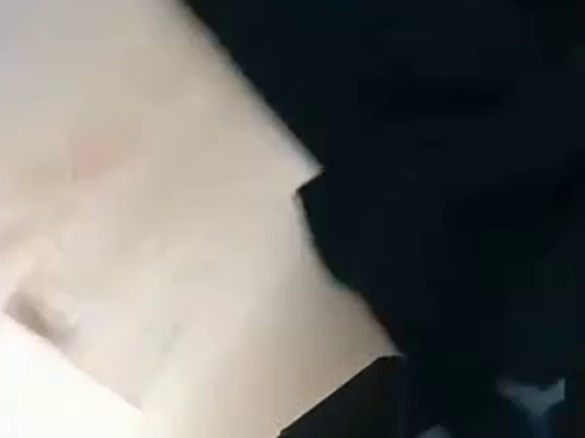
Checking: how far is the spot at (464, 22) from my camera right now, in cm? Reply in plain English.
Measured from the camera, the spot at (464, 22) is 15.1 centimeters away.

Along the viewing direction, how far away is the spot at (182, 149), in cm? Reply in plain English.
The estimated depth of the spot at (182, 149) from the camera is 16.6 centimeters.

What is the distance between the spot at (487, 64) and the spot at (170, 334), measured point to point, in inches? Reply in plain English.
A straight line from the spot at (487, 64) to the spot at (170, 334) would be 4.0 inches long.

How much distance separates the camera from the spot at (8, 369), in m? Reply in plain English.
The spot at (8, 369) sits 0.164 meters from the camera.

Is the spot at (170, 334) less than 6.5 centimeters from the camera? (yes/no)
no

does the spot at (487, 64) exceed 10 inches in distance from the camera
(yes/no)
no

